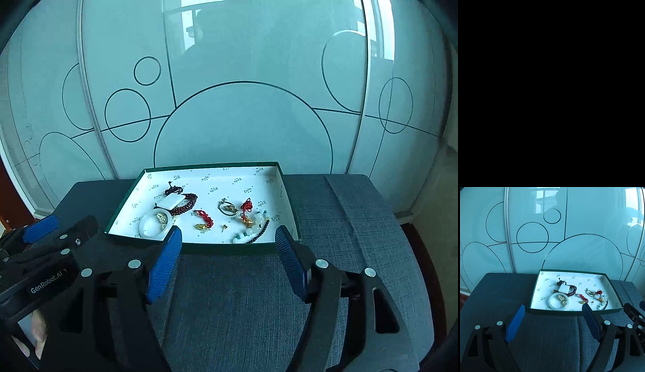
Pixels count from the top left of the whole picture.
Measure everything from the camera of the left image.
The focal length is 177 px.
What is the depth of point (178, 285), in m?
0.222
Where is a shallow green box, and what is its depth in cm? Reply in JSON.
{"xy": [289, 200], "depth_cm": 30.0}
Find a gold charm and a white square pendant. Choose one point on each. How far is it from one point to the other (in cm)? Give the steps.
Gold charm: at (205, 219), depth ≈ 32.1 cm
White square pendant: at (172, 203), depth ≈ 33.1 cm
Offset across the image ≈ 7.3 cm
Depth offset = 33.1 - 32.1 = 1.0 cm
Total distance = √(offset across the image² + depth offset²) = √(7.3² + 1.0²) = 7.4 cm
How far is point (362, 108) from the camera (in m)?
0.319
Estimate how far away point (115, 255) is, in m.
0.258
